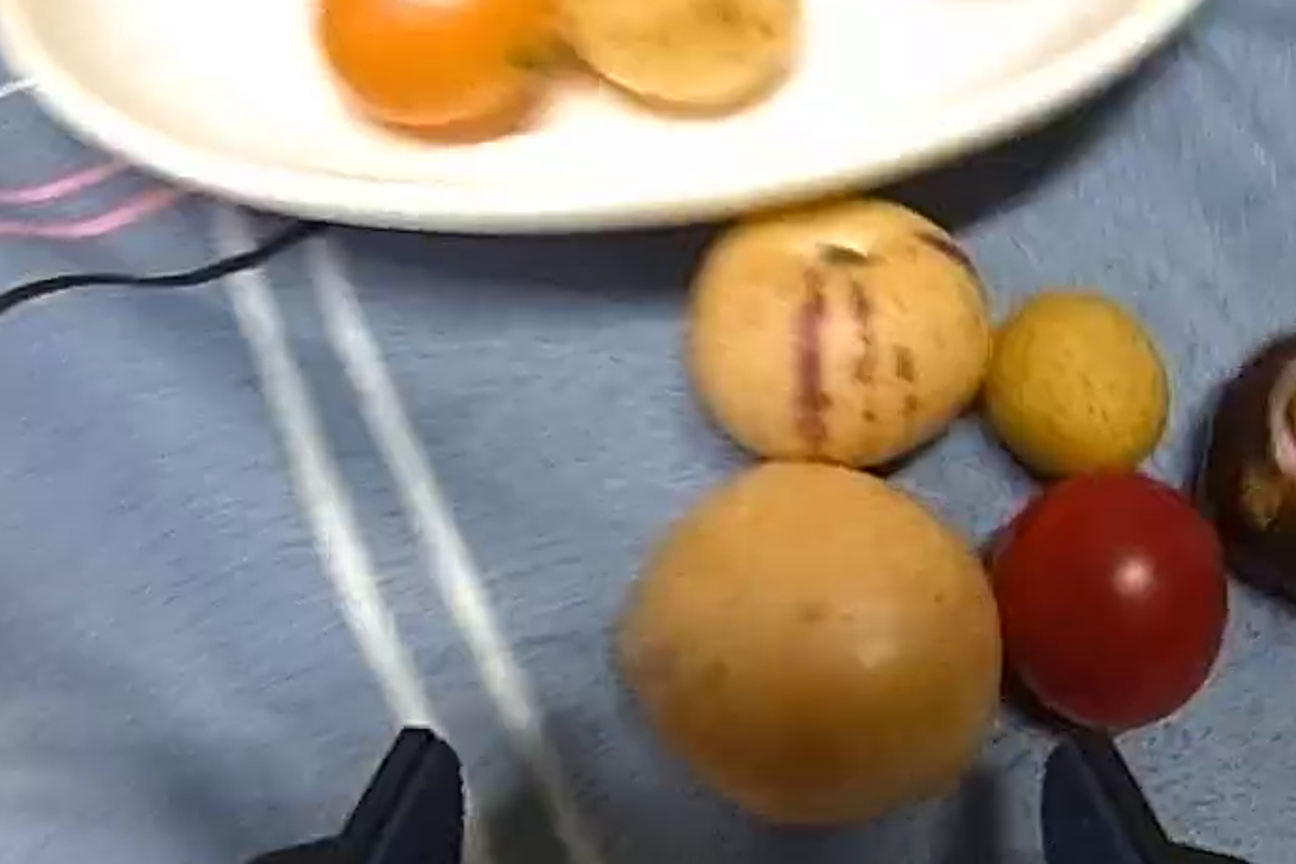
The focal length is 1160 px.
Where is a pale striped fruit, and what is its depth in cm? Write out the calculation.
Position in the image: (834, 354)
Opposite edges: (685, 320), (991, 344)
Size in pixels = sqrt((991 - 685)**2 + (344 - 320)**2) = 307 px
Actual size ~ 3.9 cm
Depth = focal length * actual size / size in pixels = 1160 * 3.9 / 307 = 14.7 cm
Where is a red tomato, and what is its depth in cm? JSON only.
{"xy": [1109, 596], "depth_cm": 13.0}
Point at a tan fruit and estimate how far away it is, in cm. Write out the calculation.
Position in the image: (810, 643)
Opposite edges: (670, 536), (968, 764)
Size in pixels = sqrt((968 - 670)**2 + (764 - 536)**2) = 375 px
Actual size ~ 4.4 cm
Depth = focal length * actual size / size in pixels = 1160 * 4.4 / 375 = 13.6 cm
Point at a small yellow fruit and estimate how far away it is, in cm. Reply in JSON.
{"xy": [1077, 378], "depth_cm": 14.7}
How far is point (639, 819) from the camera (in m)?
0.141
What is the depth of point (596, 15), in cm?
15.9
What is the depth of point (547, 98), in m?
0.180
